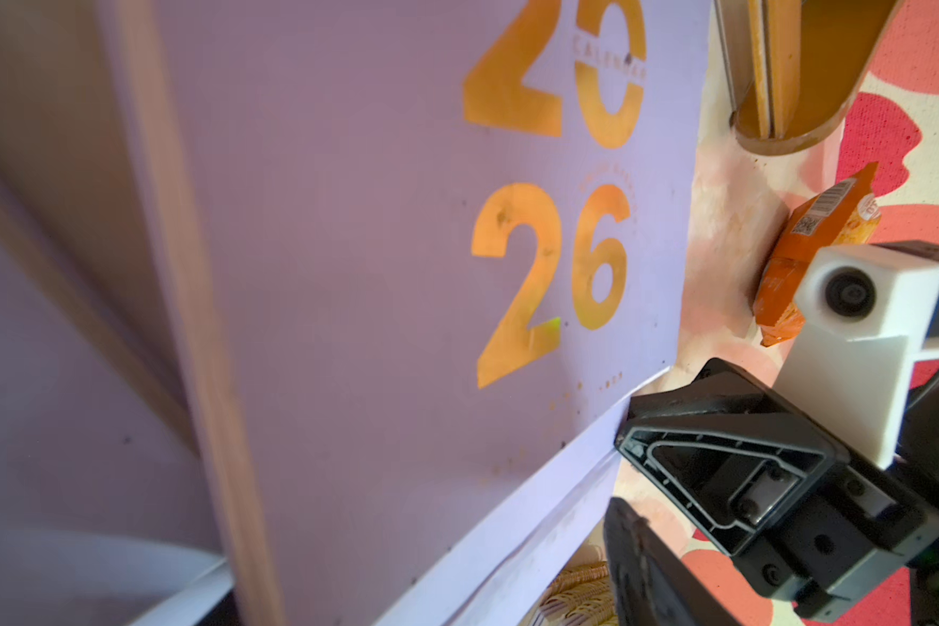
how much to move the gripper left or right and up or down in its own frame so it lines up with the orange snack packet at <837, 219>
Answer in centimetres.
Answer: It's 29.0 centimeters to the right and 2.5 centimeters up.
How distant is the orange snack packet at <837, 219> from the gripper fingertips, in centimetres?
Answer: About 36.1 centimeters straight-line.
